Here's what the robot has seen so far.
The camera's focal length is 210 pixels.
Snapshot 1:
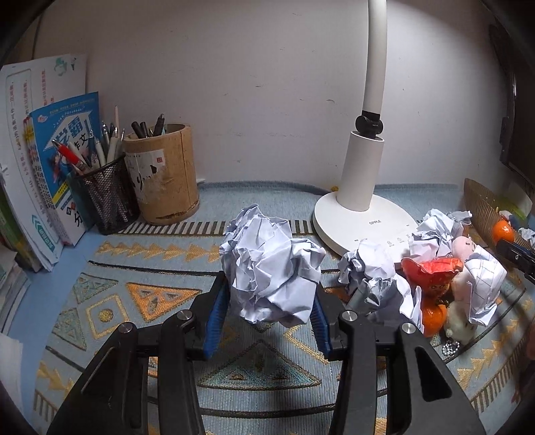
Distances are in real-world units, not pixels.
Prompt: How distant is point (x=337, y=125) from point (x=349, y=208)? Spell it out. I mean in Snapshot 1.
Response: thirteen centimetres

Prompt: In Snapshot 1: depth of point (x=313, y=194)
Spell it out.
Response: thirty-two centimetres

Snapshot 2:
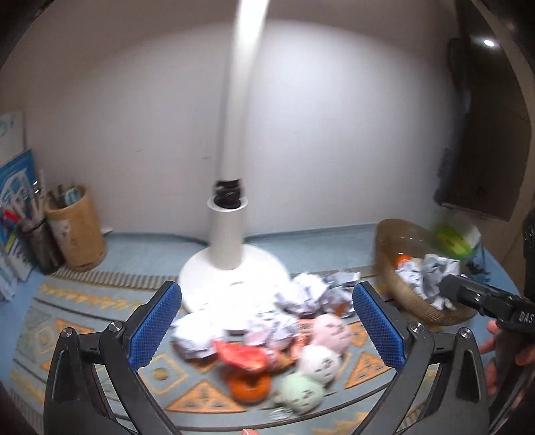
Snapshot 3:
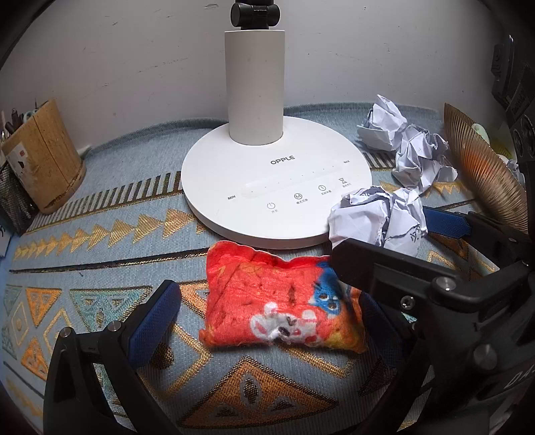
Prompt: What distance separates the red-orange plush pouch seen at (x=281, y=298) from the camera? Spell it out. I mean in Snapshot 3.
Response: nine centimetres

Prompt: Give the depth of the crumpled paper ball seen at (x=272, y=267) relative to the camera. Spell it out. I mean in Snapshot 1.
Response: nine centimetres

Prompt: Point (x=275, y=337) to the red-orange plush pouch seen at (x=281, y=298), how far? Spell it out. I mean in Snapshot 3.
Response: two centimetres

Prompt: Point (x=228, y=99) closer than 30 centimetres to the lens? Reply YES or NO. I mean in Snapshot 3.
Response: YES

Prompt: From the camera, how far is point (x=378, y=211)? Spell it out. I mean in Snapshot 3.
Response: eight centimetres

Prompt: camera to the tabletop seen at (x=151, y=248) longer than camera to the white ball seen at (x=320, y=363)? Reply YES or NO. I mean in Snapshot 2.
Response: YES

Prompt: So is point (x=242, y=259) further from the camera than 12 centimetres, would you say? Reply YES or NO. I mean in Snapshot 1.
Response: NO

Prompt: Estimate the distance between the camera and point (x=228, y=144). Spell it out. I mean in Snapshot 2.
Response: twenty-one centimetres

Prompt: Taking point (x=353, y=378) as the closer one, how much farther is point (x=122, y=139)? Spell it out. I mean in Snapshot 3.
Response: twelve centimetres

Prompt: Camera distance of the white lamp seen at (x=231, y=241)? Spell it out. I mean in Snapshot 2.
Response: twenty-five centimetres

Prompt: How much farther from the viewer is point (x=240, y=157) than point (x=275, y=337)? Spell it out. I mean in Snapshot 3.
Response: eight centimetres

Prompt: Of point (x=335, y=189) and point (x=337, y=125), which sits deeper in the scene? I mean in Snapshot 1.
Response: point (x=335, y=189)

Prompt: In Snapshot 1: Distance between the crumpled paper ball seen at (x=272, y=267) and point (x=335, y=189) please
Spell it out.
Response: twenty-seven centimetres

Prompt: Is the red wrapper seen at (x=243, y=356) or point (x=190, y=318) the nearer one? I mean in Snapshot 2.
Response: the red wrapper seen at (x=243, y=356)

